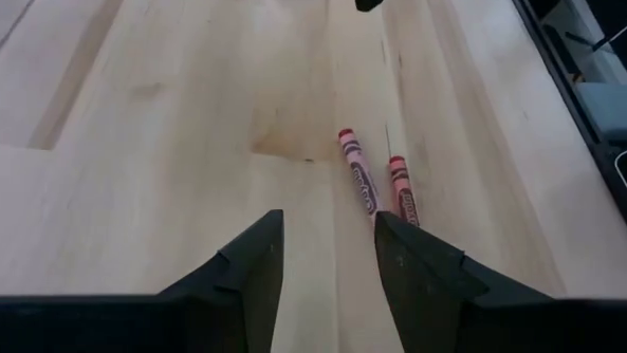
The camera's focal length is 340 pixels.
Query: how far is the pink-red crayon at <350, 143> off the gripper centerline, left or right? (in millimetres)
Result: Roughly 16 mm to the right.
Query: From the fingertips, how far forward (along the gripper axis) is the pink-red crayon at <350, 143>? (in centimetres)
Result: Roughly 8.0 cm ahead of the tips.
